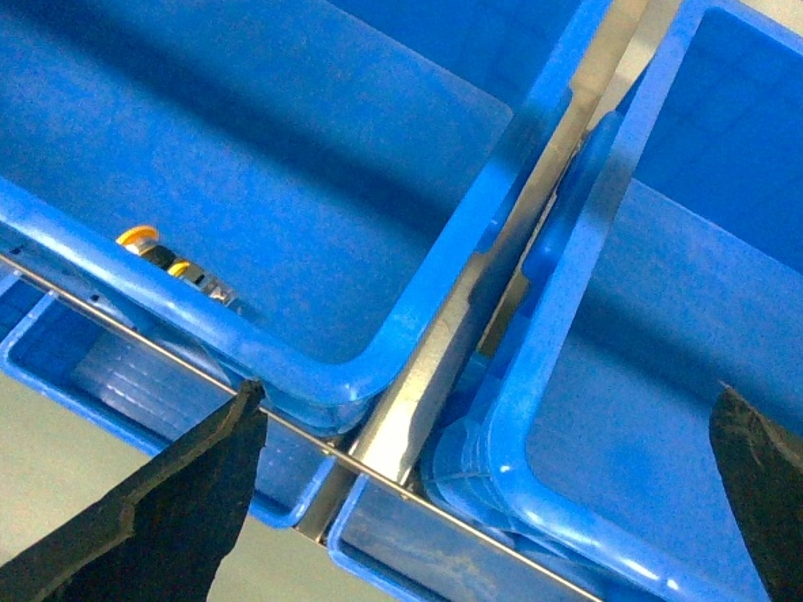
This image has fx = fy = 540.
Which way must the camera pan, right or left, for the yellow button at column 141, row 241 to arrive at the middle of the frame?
left
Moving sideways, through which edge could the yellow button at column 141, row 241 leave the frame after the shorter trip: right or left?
left
